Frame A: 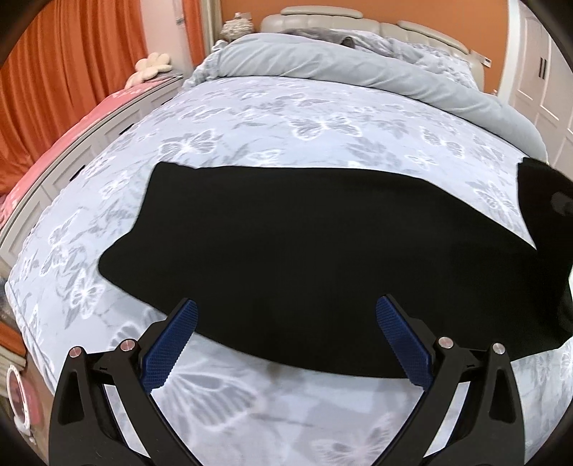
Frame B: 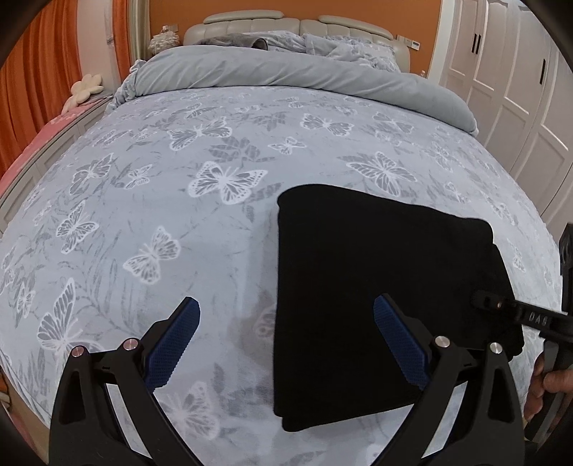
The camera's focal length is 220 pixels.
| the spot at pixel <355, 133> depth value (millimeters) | 456 |
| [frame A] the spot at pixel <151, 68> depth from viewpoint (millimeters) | 1273 |
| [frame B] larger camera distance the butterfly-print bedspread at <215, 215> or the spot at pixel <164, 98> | spot at pixel <164, 98> |
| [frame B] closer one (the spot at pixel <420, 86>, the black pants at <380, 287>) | black pants at <380, 287> |
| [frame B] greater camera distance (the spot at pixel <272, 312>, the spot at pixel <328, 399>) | spot at pixel <272, 312> |
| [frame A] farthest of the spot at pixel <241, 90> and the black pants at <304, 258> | spot at pixel <241, 90> |
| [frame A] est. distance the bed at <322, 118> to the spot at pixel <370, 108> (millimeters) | 178 |
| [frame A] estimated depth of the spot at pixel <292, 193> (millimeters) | 244 |
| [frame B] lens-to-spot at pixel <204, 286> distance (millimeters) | 206 |
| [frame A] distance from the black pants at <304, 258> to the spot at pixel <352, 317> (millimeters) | 67 |
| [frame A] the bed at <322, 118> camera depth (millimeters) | 426 |
